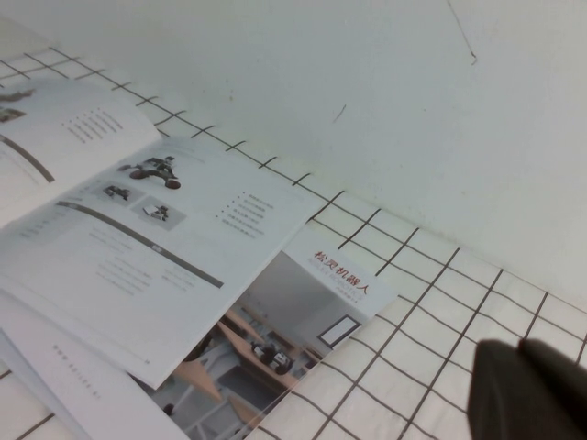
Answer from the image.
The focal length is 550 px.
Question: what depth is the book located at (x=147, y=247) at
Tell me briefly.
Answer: Around 48.6 cm.

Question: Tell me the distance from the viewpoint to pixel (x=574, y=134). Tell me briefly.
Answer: Around 49.0 cm.

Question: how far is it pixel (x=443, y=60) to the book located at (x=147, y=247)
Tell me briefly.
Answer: About 32.0 cm apart.

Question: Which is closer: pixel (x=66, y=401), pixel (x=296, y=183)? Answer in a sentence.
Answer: The nearer one is pixel (x=66, y=401).

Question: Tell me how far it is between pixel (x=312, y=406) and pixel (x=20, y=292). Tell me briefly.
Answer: Just about 23.3 cm.

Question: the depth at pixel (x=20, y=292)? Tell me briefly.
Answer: Somewhere near 41.8 cm.

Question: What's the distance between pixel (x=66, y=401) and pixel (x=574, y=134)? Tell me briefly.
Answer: Close to 45.8 cm.

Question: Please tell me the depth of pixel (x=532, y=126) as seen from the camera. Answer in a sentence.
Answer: I'd estimate 50.7 cm.

